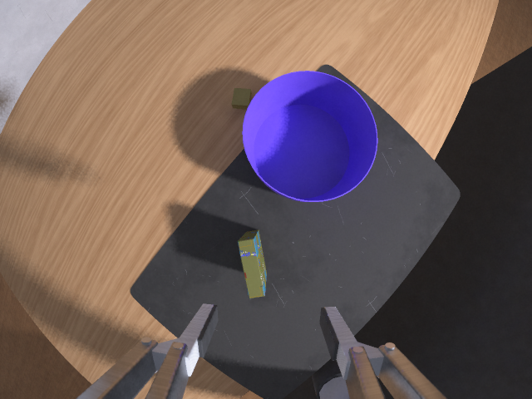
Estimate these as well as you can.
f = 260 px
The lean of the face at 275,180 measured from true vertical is 90 degrees.
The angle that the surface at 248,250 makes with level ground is 0 degrees.
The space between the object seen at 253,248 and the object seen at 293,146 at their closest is 2.3 in.
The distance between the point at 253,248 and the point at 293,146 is 7.2 in.
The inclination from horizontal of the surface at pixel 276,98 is 87 degrees.
